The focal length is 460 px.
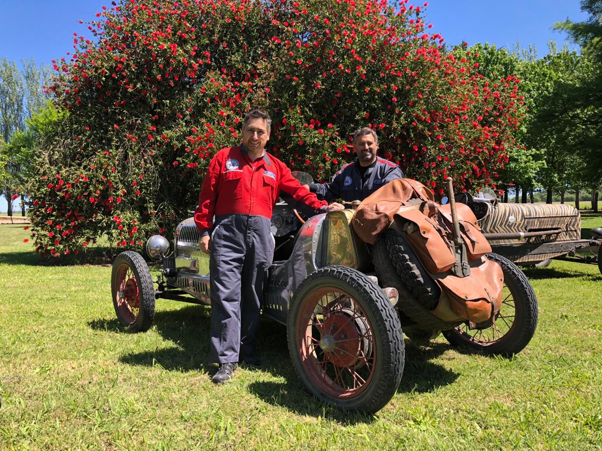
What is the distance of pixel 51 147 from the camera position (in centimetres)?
1009

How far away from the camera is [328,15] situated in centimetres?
859

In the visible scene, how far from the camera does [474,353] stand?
3.59 m

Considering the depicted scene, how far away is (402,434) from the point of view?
7.63ft

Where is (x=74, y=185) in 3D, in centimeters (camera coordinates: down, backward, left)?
(-83, -965, 475)

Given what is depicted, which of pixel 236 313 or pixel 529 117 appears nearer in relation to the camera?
pixel 236 313

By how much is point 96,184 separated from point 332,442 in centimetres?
873

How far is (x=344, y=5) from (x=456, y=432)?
7.93 m

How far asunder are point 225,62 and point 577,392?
391 inches

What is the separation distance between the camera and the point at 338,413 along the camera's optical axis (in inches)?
101

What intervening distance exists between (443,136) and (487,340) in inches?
228

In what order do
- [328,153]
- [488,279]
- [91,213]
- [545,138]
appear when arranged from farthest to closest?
[545,138] → [91,213] → [328,153] → [488,279]

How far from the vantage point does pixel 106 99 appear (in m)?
10.3

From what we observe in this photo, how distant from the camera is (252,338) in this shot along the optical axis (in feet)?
11.8

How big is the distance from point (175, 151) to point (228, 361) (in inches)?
311

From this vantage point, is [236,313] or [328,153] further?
[328,153]

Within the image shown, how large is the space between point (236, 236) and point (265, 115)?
3.13ft

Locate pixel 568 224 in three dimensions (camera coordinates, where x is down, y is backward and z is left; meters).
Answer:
(-0.01, -7.37, -4.27)

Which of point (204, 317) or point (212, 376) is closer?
point (212, 376)

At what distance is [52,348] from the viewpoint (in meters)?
3.90

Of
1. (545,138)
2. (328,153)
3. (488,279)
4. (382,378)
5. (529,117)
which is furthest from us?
(529,117)

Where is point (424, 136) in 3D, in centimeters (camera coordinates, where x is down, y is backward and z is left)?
(-172, -885, -238)

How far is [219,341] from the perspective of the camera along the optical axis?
10.8ft
